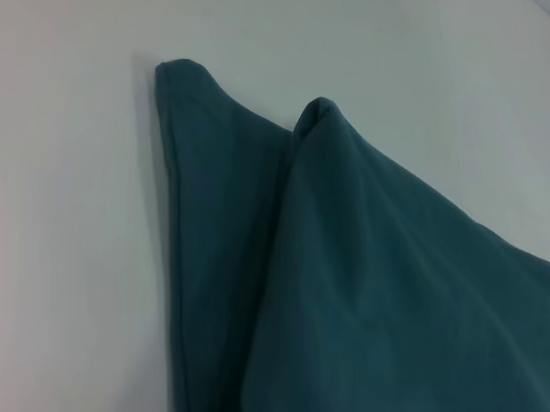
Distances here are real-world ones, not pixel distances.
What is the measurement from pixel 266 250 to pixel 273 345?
2.01 inches

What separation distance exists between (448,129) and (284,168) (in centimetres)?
23.9

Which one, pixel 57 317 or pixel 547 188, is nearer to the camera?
pixel 57 317

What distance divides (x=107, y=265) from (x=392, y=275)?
0.526ft

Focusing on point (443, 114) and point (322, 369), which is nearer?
point (322, 369)

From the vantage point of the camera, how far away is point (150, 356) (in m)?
0.228

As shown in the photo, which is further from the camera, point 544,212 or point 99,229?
point 544,212

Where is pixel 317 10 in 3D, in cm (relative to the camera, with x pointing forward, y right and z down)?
(49.8, 3.0, -13.9)

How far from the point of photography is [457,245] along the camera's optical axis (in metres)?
0.427

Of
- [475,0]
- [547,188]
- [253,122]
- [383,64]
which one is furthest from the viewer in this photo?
[475,0]

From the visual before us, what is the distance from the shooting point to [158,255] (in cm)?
25.8

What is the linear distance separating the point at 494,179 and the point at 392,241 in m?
0.216

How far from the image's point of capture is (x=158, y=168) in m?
0.288

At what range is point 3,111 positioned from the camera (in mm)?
247

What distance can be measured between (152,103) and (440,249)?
0.196 meters

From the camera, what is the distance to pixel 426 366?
1.070 feet

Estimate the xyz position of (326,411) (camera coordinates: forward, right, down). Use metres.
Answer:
(0.253, 0.019, 0.076)

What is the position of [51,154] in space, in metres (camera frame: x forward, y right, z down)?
(0.252, -0.081, -0.019)

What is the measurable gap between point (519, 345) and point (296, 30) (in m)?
0.239

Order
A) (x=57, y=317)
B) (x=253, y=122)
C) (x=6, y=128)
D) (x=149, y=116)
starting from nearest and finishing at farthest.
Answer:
(x=57, y=317) < (x=6, y=128) < (x=149, y=116) < (x=253, y=122)

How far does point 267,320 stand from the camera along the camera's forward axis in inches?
10.46

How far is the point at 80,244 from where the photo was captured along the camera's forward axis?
238 mm

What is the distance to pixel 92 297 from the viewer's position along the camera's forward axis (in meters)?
0.227
